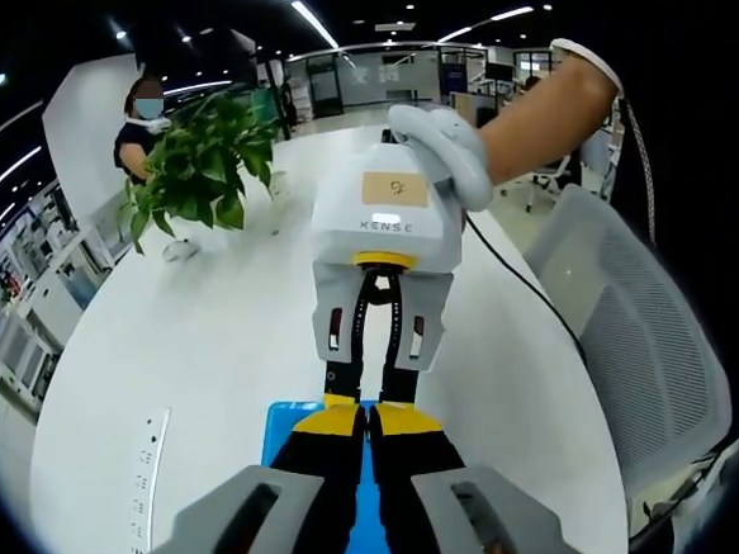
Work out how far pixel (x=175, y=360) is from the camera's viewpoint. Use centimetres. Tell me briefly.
Relative to the camera, pixel (x=175, y=360) sits at a depth of 33.6 cm.
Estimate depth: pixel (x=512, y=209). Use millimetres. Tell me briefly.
From the viewpoint of this photo, pixel (x=512, y=209) is 1955 mm away.
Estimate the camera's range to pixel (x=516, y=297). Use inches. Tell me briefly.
The camera is separated from pixel (x=516, y=297) by 14.2 in.
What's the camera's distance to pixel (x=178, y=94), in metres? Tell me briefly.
Seen from the camera, pixel (x=178, y=94) lies at a depth of 3.585 m.
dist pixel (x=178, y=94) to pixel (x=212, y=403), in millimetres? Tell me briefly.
The actual distance between pixel (x=178, y=94) and pixel (x=212, y=403) is close to 6516 mm.
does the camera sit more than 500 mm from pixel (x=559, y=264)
no
